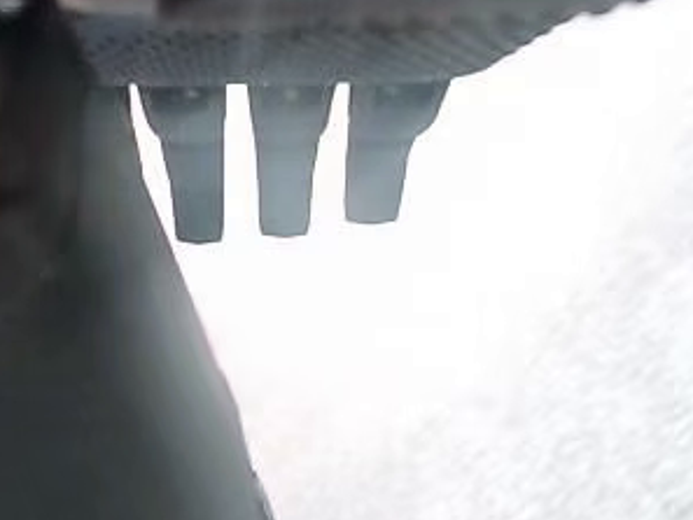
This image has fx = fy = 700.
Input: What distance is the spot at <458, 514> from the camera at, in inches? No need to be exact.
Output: ~22 in
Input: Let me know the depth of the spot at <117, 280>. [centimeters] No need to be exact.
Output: ~6 cm
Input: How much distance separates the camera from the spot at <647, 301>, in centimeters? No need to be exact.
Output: ~55 cm
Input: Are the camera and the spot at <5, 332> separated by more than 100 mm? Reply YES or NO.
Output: NO
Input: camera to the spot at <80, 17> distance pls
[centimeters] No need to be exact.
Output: ~6 cm
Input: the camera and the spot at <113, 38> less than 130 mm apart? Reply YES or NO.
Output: YES
